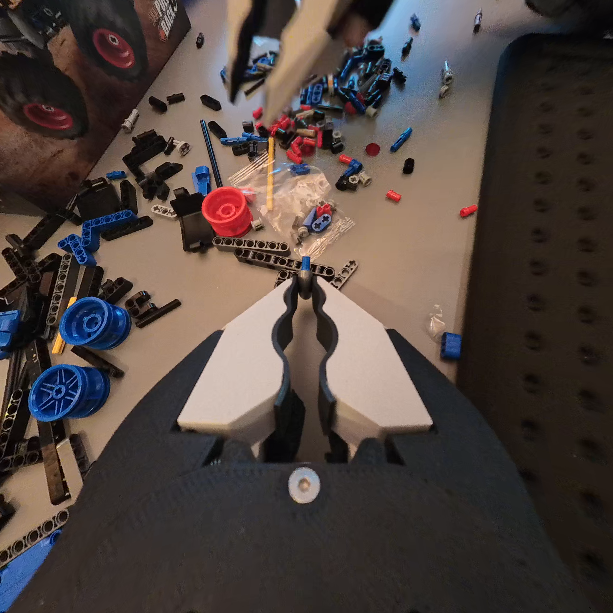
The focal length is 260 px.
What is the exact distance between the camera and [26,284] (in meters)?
0.182

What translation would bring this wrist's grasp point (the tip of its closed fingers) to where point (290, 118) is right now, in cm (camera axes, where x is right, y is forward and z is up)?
(-1.4, 6.8, 14.5)

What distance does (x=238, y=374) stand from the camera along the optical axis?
3.02 inches

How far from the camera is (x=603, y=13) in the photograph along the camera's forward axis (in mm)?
186

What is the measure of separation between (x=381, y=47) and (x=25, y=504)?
42.3 cm

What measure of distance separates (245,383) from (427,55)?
32.5 cm

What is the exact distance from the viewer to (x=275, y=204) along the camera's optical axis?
0.190m

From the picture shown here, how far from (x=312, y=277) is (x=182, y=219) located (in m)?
0.123

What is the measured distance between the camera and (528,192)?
159 millimetres

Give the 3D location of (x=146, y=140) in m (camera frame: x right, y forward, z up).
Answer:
(-0.138, 0.222, 0.143)

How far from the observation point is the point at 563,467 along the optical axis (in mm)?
112

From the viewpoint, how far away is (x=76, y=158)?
21.1 centimetres

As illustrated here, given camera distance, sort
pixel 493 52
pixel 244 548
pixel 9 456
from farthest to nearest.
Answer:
pixel 493 52 > pixel 9 456 > pixel 244 548

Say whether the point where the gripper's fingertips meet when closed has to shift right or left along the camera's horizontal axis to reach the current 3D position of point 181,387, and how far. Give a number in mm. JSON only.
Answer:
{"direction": "left", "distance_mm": 36}

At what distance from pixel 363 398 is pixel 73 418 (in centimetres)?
18.1

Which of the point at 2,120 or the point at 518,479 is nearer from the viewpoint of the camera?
the point at 518,479

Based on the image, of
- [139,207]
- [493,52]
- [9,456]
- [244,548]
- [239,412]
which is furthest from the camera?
[493,52]

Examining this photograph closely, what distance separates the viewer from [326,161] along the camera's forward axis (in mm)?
206

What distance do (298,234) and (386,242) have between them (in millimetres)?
61

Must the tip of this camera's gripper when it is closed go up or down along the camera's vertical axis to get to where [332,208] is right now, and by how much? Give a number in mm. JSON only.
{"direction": "up", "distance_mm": 55}

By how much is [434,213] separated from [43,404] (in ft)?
0.882

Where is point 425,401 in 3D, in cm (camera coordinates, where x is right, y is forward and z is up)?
(3.2, 6.9, -2.5)

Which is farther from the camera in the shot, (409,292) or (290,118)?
(290,118)

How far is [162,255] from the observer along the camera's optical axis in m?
0.190

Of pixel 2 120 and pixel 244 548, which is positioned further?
pixel 2 120

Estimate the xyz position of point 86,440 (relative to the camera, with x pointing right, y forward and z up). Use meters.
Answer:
(-0.130, 0.152, -0.080)

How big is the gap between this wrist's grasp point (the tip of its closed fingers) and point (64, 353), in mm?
169
